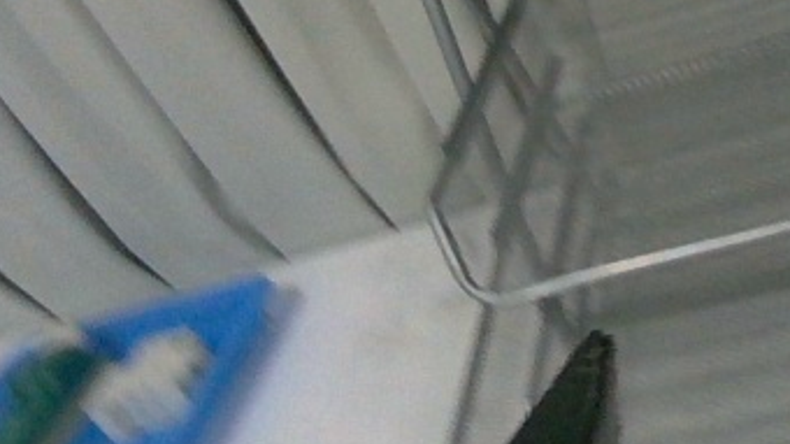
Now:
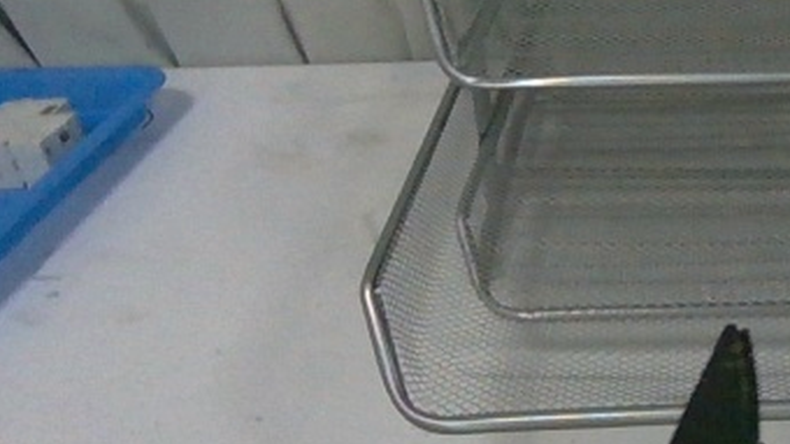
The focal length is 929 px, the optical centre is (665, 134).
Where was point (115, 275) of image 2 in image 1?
out of view
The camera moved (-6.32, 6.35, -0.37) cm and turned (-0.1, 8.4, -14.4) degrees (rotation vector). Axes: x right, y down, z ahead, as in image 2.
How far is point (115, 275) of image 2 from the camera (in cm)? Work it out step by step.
Same point in image 1: out of view, so can't triangulate
Depth by eye ≈ 52.5 cm
